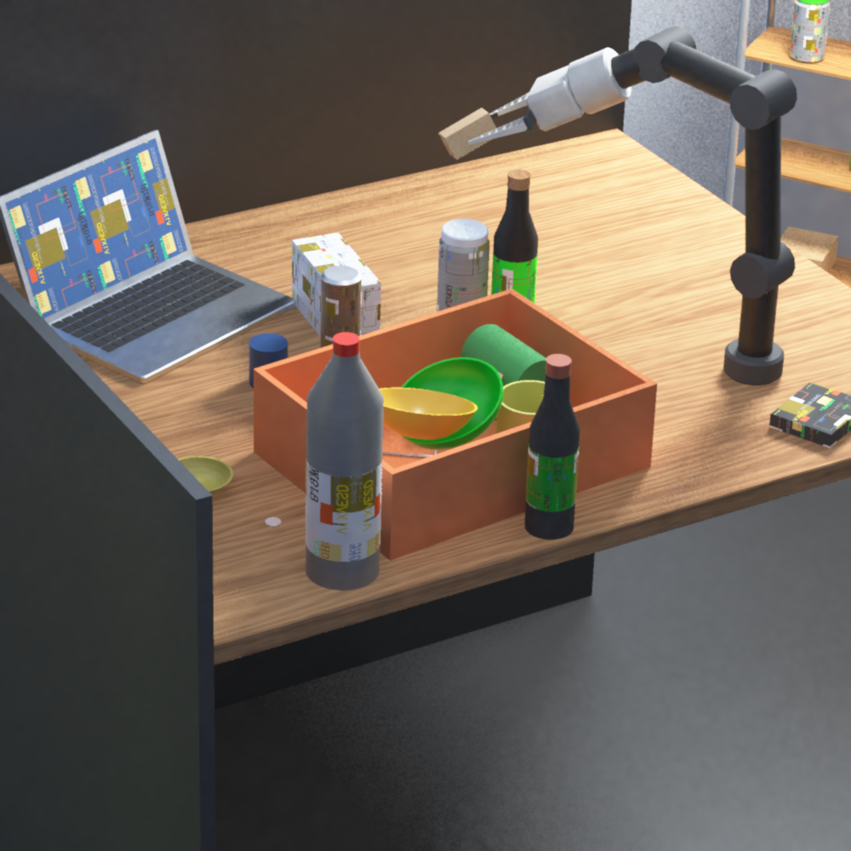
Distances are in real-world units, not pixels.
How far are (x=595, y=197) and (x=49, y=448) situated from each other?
1115mm

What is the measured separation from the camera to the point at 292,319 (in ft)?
13.233

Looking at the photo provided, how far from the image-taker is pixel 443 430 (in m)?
3.555

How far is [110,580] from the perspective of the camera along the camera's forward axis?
3.532m

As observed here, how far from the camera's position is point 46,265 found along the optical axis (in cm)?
397.5

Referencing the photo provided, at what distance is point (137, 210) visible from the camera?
409.1cm

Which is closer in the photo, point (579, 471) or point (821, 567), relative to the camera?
point (579, 471)

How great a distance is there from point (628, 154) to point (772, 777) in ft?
3.266

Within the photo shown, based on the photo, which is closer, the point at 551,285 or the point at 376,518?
the point at 376,518

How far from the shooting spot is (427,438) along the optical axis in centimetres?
357.2

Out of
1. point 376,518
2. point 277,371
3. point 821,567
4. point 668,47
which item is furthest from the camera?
point 821,567

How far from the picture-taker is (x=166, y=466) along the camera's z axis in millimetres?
3291

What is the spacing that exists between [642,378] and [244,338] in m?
0.603

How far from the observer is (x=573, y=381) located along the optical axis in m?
3.796

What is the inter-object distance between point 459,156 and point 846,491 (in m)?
1.557

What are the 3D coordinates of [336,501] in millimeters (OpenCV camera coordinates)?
(-102, 87, 3398)

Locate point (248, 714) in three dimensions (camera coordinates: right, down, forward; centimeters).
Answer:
(-28.2, 46.1, 472.5)
